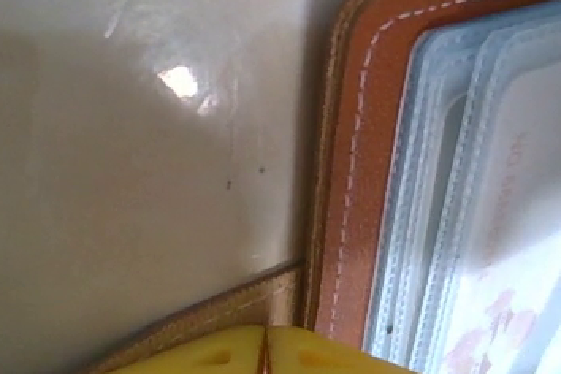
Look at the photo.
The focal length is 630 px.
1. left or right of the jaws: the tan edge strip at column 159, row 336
left
